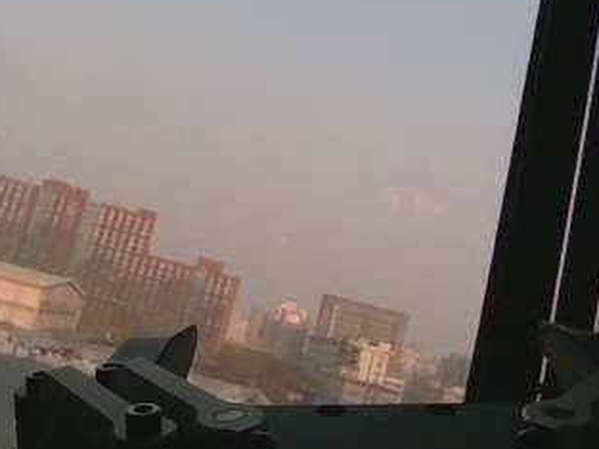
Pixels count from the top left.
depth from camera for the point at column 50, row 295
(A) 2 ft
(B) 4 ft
B
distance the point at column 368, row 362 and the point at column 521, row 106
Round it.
2 ft
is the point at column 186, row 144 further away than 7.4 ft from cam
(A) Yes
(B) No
B
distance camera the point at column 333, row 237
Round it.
4 ft
